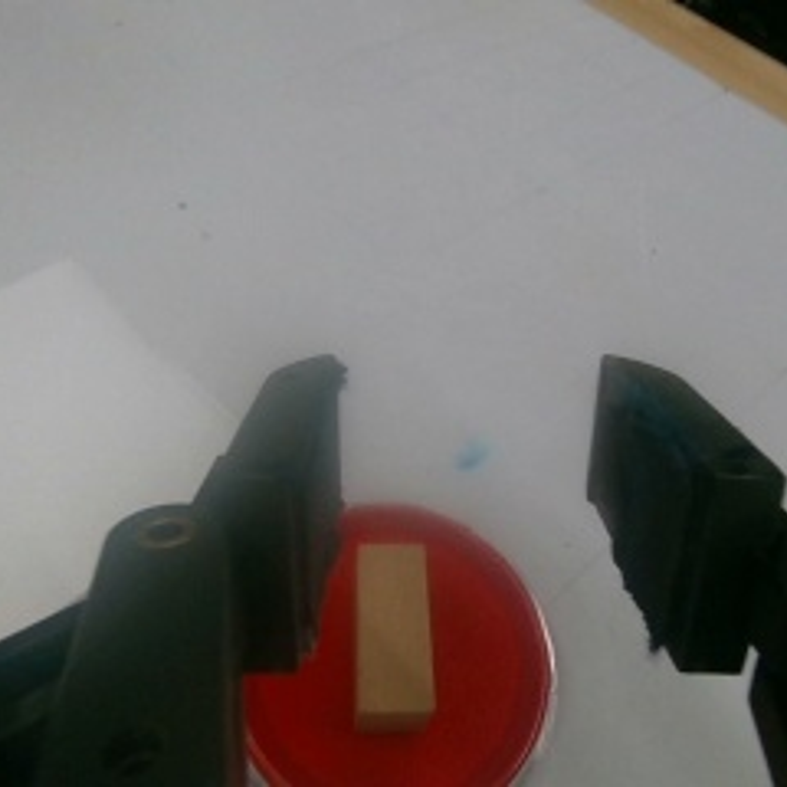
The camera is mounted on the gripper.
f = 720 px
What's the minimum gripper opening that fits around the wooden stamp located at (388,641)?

1.5 cm

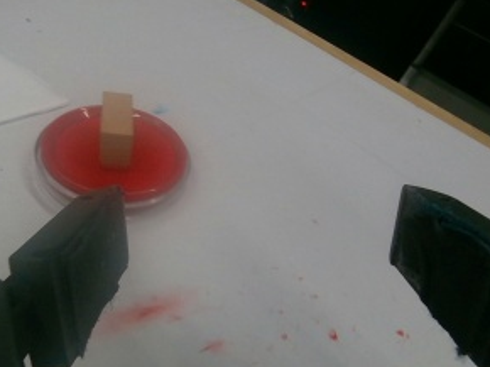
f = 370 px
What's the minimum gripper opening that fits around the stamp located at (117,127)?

1.5 cm

